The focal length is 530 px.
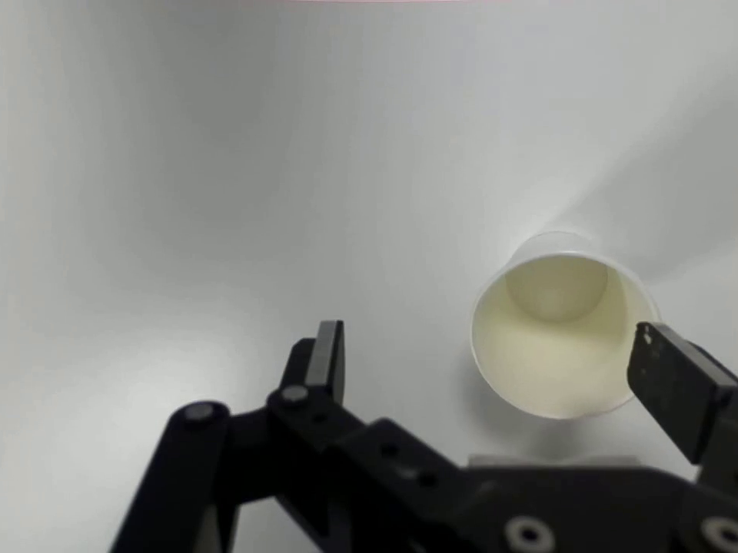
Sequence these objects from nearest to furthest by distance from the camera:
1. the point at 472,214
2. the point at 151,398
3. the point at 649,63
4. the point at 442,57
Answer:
the point at 649,63 → the point at 442,57 → the point at 472,214 → the point at 151,398

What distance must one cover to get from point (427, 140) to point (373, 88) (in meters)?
0.043

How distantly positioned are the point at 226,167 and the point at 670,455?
32.8cm

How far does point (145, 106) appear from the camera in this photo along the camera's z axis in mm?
347

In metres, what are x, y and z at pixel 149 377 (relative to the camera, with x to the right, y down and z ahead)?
(-0.173, 0.080, 0.420)

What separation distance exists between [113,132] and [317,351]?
298 mm

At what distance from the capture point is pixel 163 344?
405 mm

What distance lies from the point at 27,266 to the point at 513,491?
45.1 cm

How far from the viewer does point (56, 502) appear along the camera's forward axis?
0.507 meters

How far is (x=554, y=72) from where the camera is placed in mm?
270

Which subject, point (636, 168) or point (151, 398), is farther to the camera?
point (151, 398)

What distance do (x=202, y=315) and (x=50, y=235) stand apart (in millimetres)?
136

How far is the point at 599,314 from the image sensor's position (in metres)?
0.296

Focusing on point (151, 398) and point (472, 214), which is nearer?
point (472, 214)

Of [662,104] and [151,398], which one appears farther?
[151,398]

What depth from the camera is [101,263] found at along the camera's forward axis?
1.307ft

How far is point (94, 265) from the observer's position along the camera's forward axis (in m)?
0.402

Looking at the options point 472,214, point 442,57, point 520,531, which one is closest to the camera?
point 520,531

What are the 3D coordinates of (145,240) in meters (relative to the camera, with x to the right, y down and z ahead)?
(-0.159, -0.026, 0.379)

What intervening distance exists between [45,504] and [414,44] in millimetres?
532

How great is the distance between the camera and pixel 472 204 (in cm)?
30.3

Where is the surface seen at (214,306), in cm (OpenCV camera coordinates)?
(-11.0, 2.1, 38.0)

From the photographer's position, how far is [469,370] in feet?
1.101
